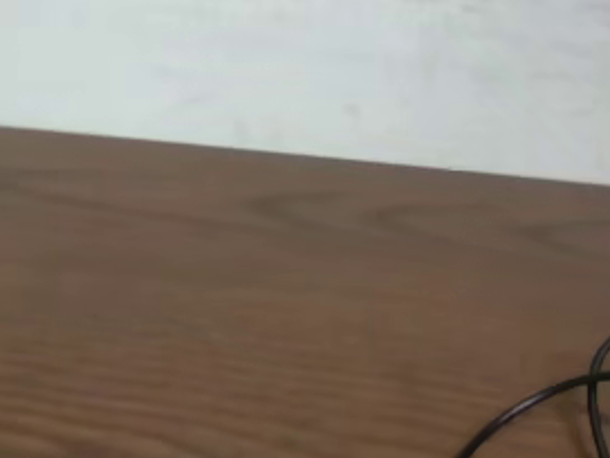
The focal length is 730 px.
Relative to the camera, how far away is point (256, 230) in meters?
0.502

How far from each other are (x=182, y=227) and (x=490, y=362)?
0.731ft

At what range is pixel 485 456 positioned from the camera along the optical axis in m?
0.332

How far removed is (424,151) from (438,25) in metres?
0.102

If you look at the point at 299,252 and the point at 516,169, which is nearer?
the point at 299,252

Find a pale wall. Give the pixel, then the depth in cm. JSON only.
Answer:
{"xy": [485, 19], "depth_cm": 56.5}

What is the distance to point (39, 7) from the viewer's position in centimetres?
57.1

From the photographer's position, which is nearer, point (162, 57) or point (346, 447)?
point (346, 447)

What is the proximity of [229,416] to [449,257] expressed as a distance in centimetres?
21.6

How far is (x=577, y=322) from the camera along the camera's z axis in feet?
1.438

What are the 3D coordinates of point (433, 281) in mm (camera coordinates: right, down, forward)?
(82, 34, 463)

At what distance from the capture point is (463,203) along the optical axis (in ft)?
1.863

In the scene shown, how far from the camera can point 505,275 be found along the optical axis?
48.0cm

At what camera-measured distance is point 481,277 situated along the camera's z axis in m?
0.474

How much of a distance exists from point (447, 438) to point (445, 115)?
327 millimetres

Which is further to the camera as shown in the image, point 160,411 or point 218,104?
point 218,104

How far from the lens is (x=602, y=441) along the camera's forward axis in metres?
0.340

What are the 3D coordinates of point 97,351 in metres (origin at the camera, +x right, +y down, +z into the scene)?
(-0.107, 0.064, 0.374)
